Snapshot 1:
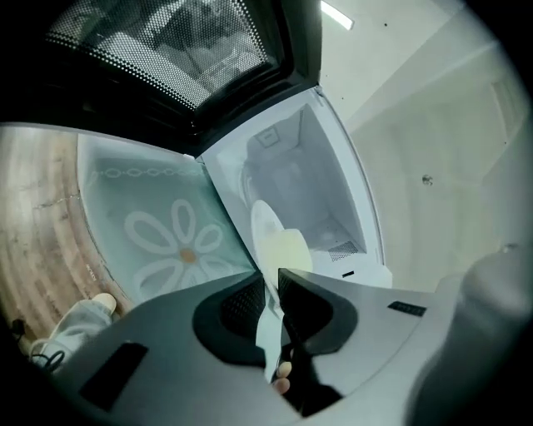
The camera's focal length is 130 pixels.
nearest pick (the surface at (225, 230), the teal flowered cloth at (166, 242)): the teal flowered cloth at (166, 242)
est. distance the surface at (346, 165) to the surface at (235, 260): 237 mm
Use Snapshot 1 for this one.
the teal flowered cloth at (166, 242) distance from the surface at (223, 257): 93 mm
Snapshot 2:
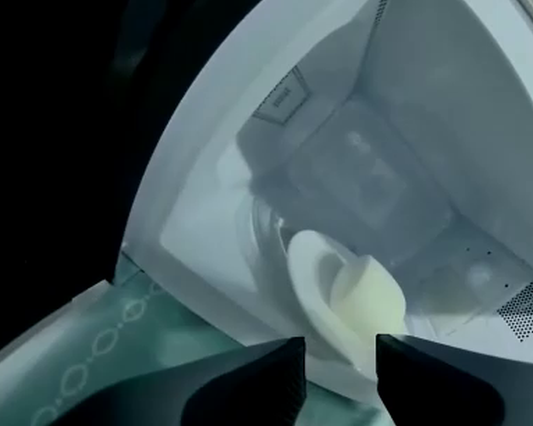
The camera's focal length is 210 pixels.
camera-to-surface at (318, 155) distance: 327 mm
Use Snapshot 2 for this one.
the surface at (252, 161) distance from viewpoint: 225 mm
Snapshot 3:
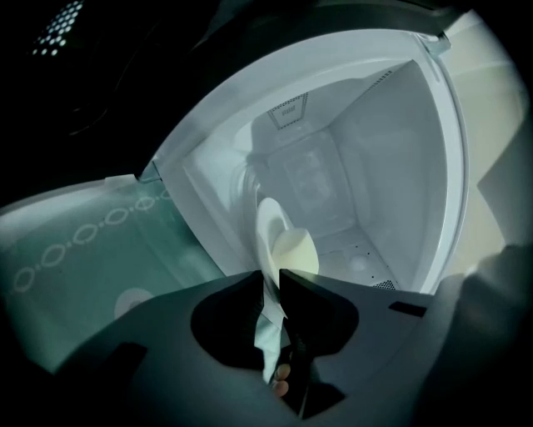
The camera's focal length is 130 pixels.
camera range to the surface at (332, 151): 275 mm
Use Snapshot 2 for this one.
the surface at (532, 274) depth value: 103 mm
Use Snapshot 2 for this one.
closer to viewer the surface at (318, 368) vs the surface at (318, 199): the surface at (318, 368)
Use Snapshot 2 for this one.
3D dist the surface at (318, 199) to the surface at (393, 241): 156 mm
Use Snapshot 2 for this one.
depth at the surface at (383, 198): 315 mm
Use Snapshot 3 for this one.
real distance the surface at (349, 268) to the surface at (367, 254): 56 mm
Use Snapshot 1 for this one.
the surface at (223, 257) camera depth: 190 mm
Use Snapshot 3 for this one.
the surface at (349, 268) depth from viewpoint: 229 mm
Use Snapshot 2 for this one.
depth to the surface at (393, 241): 324 mm
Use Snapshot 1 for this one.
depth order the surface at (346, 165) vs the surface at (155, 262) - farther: the surface at (346, 165)
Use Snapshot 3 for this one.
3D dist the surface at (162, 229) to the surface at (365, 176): 326 mm
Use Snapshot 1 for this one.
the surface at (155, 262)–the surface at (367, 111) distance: 2132 mm
